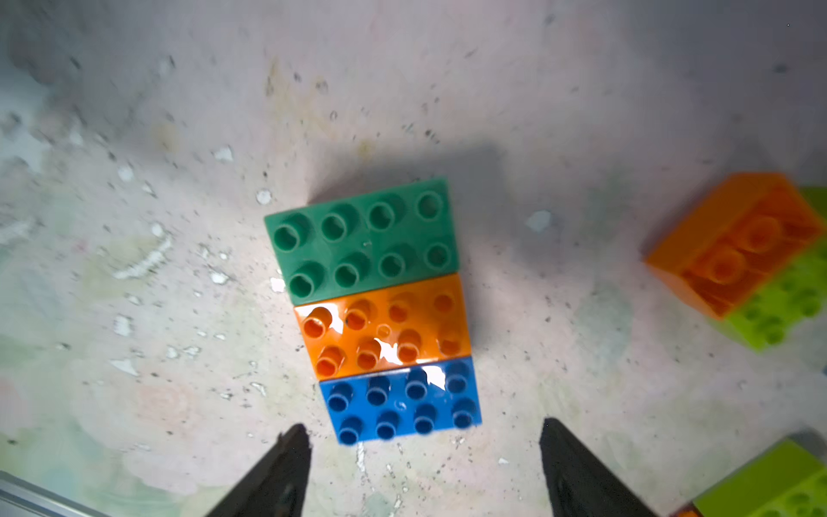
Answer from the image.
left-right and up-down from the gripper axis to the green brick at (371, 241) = Left: 2 centimetres, then up: 5 centimetres
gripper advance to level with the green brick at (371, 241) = 3 centimetres
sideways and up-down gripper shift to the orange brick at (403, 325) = Left: 1 centimetre, then up: 2 centimetres
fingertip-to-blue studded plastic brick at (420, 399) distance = 2 centimetres
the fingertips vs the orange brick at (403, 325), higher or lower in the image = Lower
